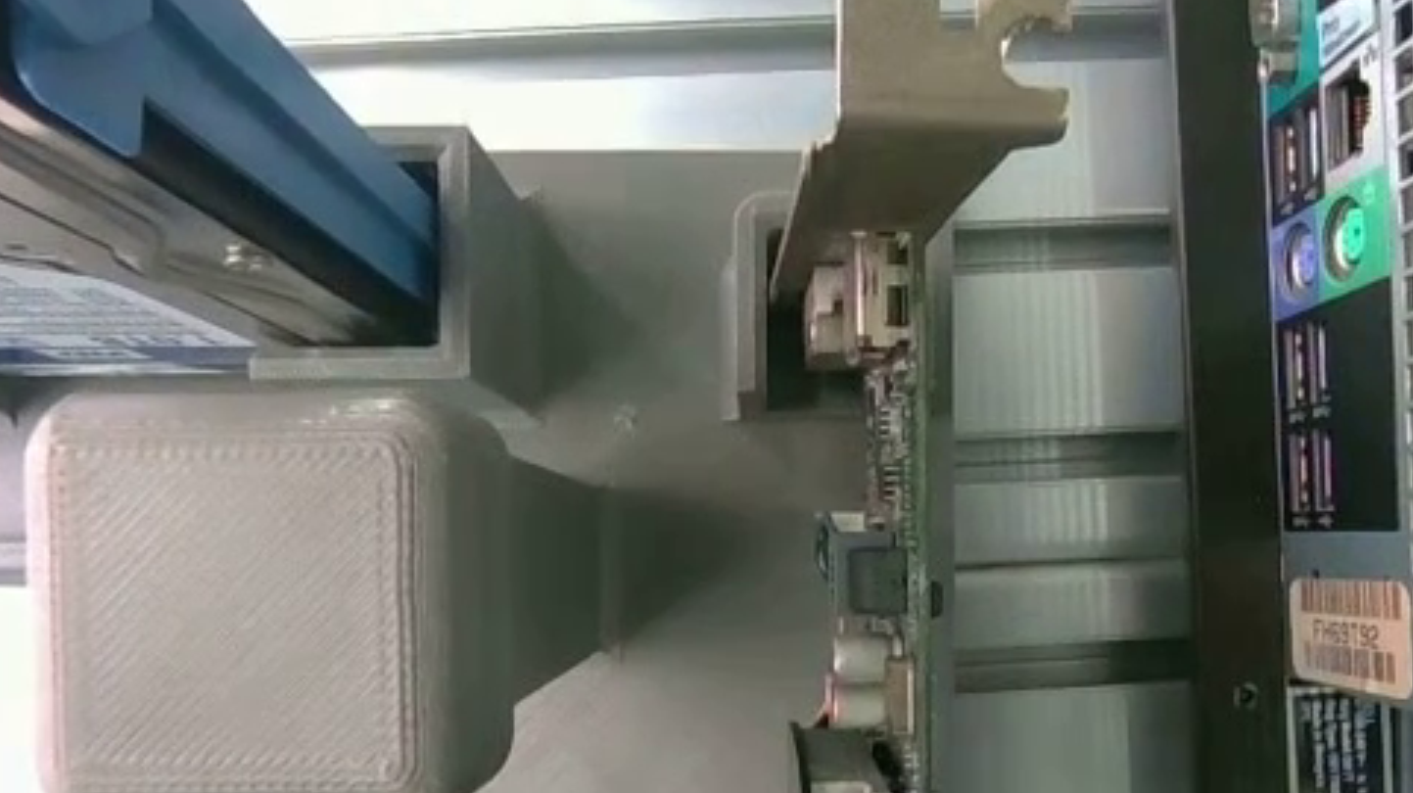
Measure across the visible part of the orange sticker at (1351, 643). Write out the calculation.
Physical span ≈ 1.8 cm
Endpoints: (1351, 580), (1351, 691)
Span in pixels = 691 - 580 = 111 px
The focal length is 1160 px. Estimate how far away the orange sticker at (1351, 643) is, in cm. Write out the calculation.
Depth = focal length * physical span / span in pixels = 1160 * 1.8 / 111 = 18.8 cm
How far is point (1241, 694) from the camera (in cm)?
20.7
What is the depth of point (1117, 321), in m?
0.219
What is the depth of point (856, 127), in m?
0.095
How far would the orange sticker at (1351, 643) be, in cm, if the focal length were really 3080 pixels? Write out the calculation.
Depth = focal length * physical span / span in pixels = 3080 * 1.8 / 111 = 49.9 cm
